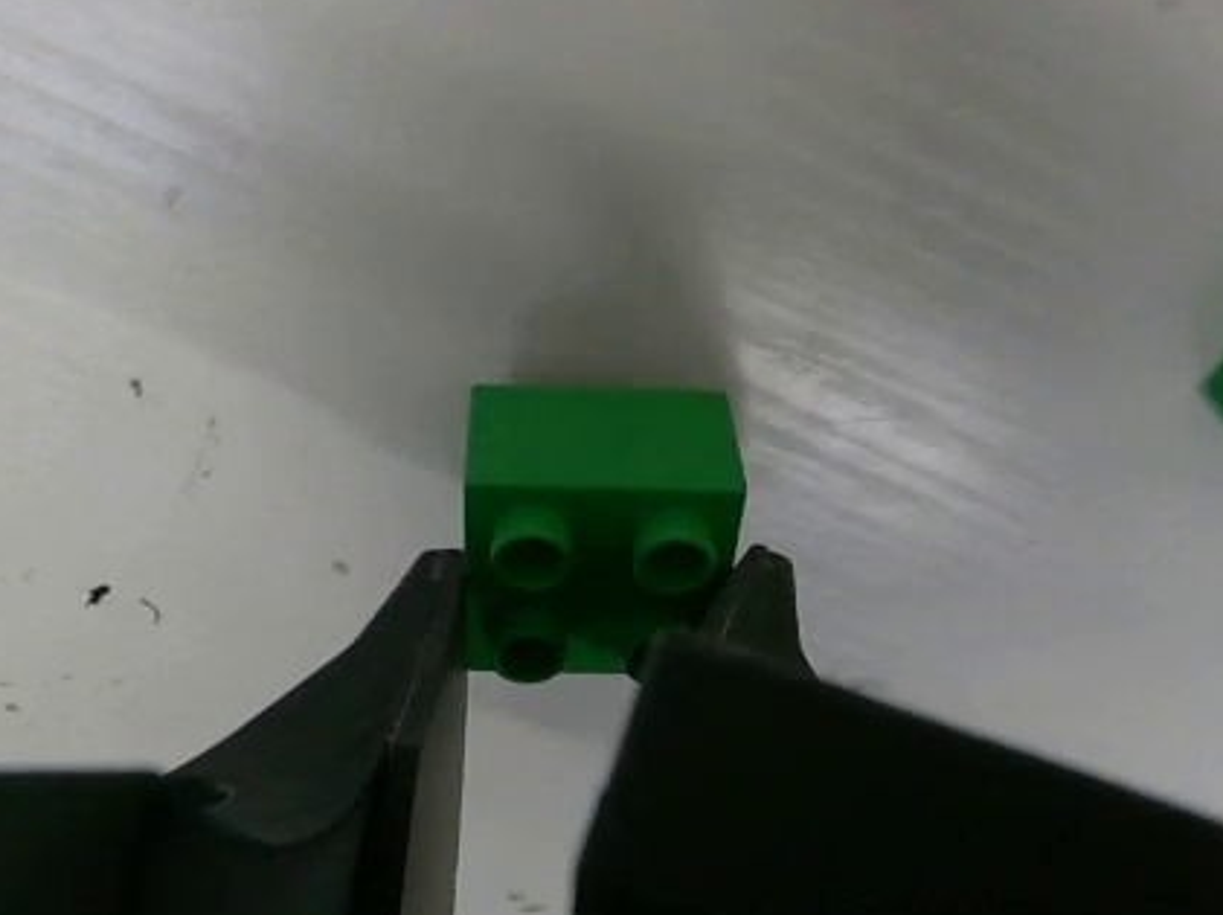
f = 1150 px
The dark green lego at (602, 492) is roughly 1.2 inches across.
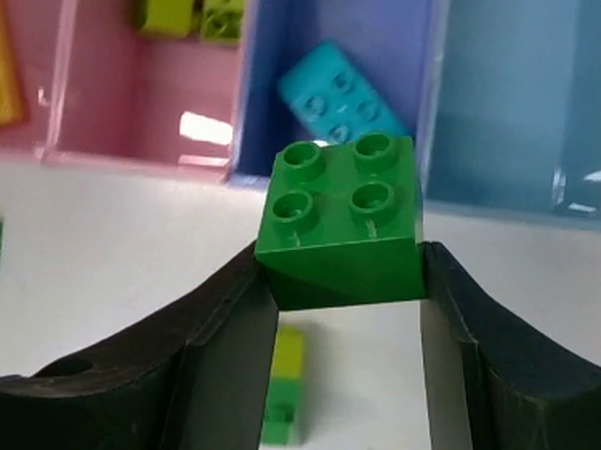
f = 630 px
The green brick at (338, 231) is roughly 1.3 inches across.
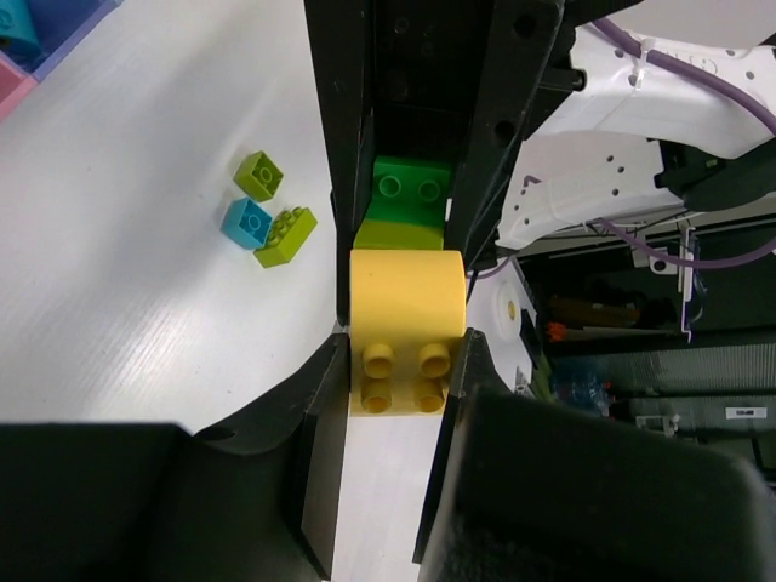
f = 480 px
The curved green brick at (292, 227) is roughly 1.2 inches across.
